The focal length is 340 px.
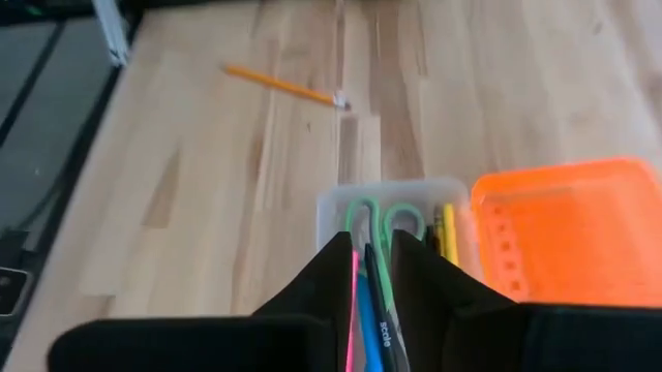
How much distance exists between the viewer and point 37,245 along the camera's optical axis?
36.1 cm

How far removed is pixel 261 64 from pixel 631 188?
0.406 m

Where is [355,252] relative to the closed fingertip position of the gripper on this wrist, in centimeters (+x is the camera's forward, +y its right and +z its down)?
(17.5, 0.5, 3.9)

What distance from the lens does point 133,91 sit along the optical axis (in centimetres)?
44.8

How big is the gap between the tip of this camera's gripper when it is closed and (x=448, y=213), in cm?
21.2

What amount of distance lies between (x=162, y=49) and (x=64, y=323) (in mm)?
365

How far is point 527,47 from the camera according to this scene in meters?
0.382

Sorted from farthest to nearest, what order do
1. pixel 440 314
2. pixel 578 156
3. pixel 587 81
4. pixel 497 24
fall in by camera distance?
pixel 497 24 → pixel 587 81 → pixel 578 156 → pixel 440 314

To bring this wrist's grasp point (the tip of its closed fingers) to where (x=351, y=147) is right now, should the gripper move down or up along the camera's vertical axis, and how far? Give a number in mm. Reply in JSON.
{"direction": "up", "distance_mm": 59}

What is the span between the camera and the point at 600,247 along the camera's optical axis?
27.4 centimetres

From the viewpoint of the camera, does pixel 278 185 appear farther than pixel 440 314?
Yes

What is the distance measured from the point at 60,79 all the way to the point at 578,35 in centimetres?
69.0

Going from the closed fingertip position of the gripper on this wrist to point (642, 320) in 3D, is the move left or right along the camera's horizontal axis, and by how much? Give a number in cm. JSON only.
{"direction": "right", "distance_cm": 2.1}

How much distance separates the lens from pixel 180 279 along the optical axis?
12.87 inches

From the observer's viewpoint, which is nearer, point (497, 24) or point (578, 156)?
point (578, 156)

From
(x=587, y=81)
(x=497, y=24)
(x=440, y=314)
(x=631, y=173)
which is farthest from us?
(x=497, y=24)

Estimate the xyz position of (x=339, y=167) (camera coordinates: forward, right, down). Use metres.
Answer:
(0.353, 0.003, -0.018)

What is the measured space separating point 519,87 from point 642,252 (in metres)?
0.193

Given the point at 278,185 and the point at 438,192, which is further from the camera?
the point at 278,185

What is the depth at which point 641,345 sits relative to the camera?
35 millimetres

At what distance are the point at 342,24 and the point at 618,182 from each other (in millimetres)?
351

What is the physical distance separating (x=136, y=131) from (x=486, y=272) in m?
0.425

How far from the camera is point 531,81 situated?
0.362 metres

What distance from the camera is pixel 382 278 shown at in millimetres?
275

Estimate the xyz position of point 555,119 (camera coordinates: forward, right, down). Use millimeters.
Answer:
(339, 223, -67)

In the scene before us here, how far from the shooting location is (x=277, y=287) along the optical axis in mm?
310

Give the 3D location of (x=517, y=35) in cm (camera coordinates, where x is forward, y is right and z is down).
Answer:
(39.1, 21.3, -17.6)
